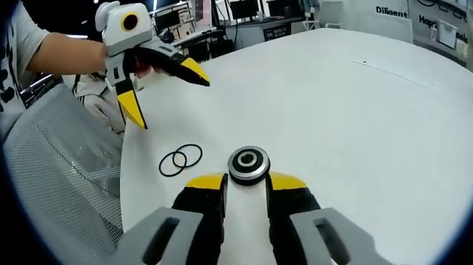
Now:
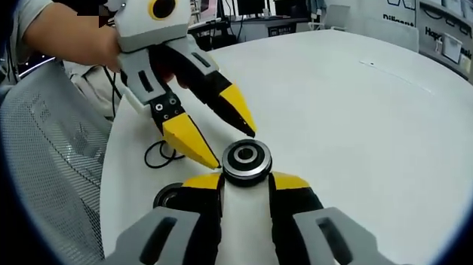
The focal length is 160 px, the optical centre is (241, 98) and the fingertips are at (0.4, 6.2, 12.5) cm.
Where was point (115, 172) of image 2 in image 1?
[132, 182]
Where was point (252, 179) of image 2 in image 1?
[253, 180]
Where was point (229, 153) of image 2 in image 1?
[234, 159]
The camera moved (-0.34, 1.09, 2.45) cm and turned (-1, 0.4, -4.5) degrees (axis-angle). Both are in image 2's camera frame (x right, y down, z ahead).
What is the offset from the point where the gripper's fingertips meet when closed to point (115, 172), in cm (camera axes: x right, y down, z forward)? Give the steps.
In image 1: (132, 182)
Lens distortion: too large to triangulate
Depth ≈ 13.5 cm
Right of the camera ≈ -15.5 cm
Down from the camera ≈ 9.1 cm
Offset = (right, down, depth) − fingertips = (-15.5, 9.1, 13.5) − (0.4, 6.2, 12.5) = (-15.9, 2.9, 1.0) cm
Between the fingers? no
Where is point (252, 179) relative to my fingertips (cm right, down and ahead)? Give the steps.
In image 1: (253, 180)
Lens distortion: small
With the camera's turn undone = (253, 180) rotated by (1, -0.4, 4.5) degrees = (245, 177)
Shift in x = 245 − 252 = -7 px, too small to triangulate
Depth ≈ 11.4 cm
Right of the camera ≈ 0.9 cm
Down from the camera ≈ 6.3 cm
Offset = (right, down, depth) − fingertips = (0.9, 6.3, 11.4) − (0.4, 6.2, 12.5) = (0.5, 0.1, -1.1) cm
Between the fingers? yes
